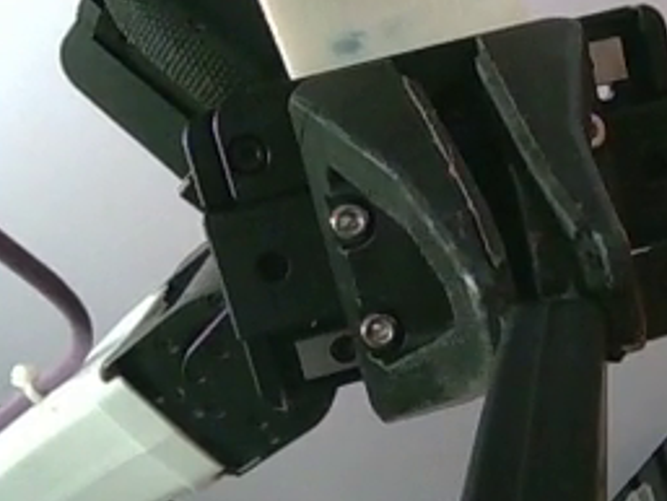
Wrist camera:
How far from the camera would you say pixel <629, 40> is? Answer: Roughly 20.8 centimetres.
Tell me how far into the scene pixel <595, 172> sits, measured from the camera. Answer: About 14.1 centimetres.
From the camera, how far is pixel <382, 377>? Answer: It's about 18.4 centimetres away.
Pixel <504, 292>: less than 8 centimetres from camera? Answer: No
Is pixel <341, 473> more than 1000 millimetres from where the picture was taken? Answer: No
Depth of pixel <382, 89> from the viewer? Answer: Depth: 17.5 centimetres.
